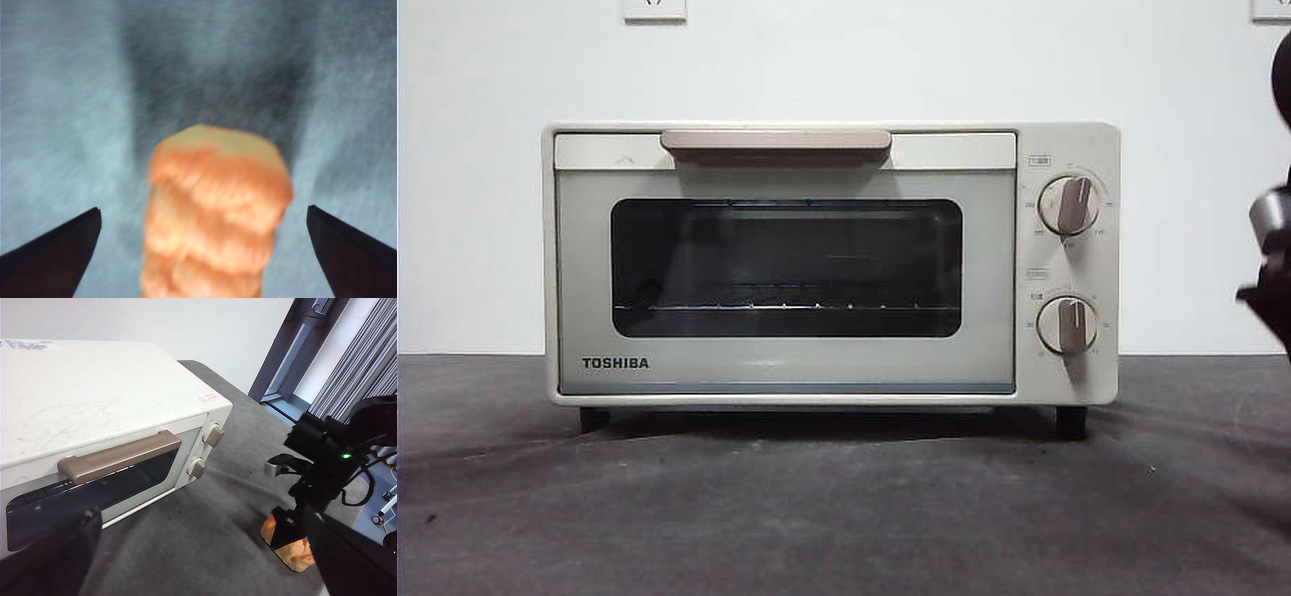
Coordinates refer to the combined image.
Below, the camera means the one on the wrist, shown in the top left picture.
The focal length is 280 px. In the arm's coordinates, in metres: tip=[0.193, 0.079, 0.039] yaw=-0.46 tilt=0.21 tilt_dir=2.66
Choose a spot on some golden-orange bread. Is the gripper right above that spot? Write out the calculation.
Golden-orange bread: pixel (217, 212)
Going straight down, the gripper lands at: (205, 215)
Offset right in the image ~ 0.007 m
Offset up in the image ~ 0.012 m
Image right, in the arm's axes = (cos(yaw), sin(yaw)) = (cos(-0.46), sin(-0.46)) = (0.896, -0.444)
Image up, in the arm's axes = (-sin(yaw), cos(yaw)) = (0.444, 0.896)
Move = offset right * image right + offset up * image up = 0.007 * (0.896, -0.444) + 0.012 * (0.444, 0.896) = (0.012, 0.008) m
Target = tip + move = (0.193, 0.079) + (0.012, 0.008) = (0.205, 0.087) m
Length of the move = sqrt(0.012**2 + 0.008**2) = 0.014 m
Lined up (within 0.02 m)? 0.014 < 0.02, so yes
